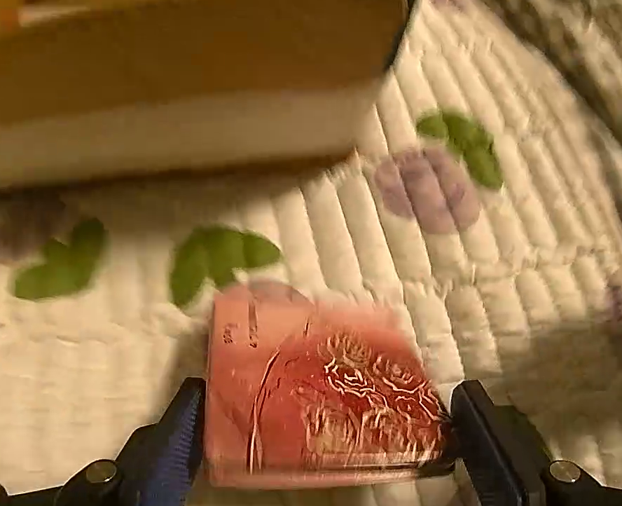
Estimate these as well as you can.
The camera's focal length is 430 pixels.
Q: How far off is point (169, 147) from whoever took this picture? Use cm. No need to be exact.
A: 15 centimetres
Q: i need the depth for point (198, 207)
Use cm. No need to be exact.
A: 18 centimetres
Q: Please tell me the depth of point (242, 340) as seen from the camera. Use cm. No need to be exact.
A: 12 centimetres
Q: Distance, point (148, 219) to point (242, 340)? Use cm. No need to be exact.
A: 8 centimetres
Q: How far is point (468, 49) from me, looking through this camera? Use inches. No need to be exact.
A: 8 inches
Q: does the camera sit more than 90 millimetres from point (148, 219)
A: Yes
